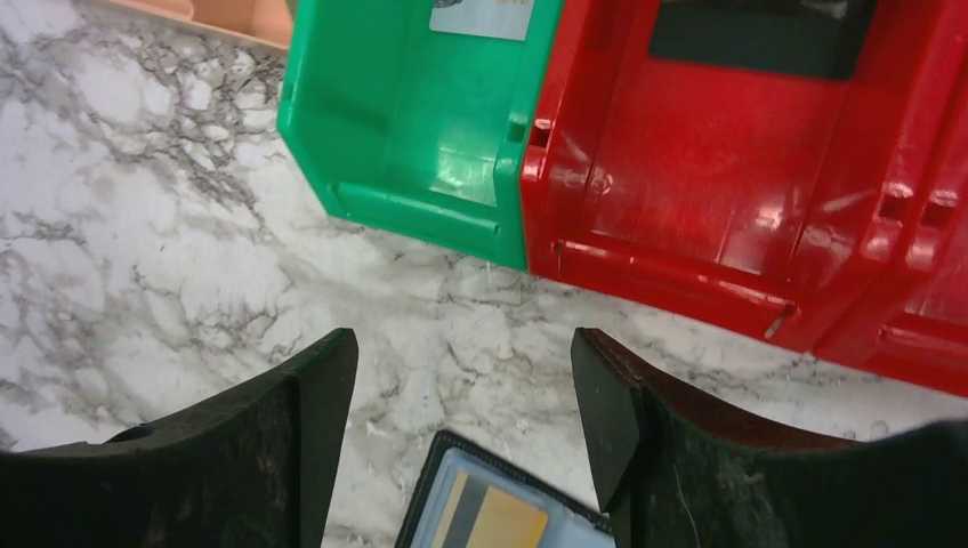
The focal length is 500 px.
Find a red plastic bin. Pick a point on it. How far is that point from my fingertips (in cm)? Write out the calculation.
Where the fingertips would meet: pixel (464, 338), depth ≈ 14.9 cm
Red plastic bin: pixel (720, 179), depth ≈ 22.8 cm
Ahead = object depth - fingertip depth = 22.8 - 14.9 = 7.9 cm
Right of the fingertips ≈ 11.5 cm
Down from the fingertips ≈ -6.4 cm
Distance = √(ahead² + right² + down²) = √(7.9² + 11.5² + (-6.4)²) = 15.3 cm
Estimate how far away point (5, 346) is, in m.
0.457
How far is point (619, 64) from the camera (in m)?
0.240
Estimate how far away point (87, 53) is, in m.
0.390
